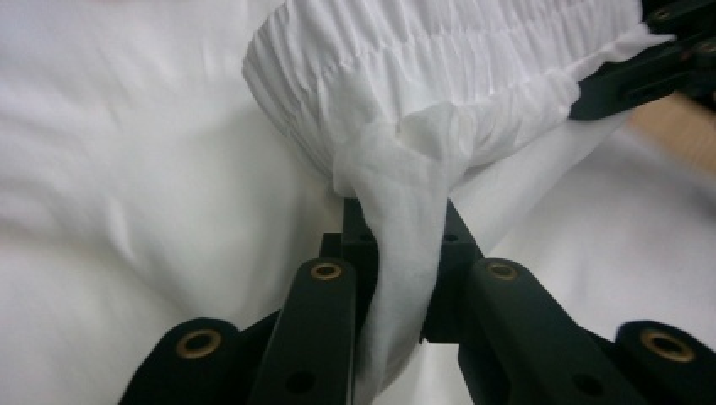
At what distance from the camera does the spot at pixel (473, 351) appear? around 7.0 centimeters
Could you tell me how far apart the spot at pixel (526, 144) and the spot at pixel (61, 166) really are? around 21.5 centimeters
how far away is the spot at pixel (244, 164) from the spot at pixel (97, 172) around 7.1 centimeters
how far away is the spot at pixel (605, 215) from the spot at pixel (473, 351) around 20.6 centimeters
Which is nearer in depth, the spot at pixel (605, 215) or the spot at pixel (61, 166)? the spot at pixel (61, 166)
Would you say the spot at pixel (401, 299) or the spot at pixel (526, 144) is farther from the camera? the spot at pixel (526, 144)
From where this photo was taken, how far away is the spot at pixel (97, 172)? around 18.1 centimeters
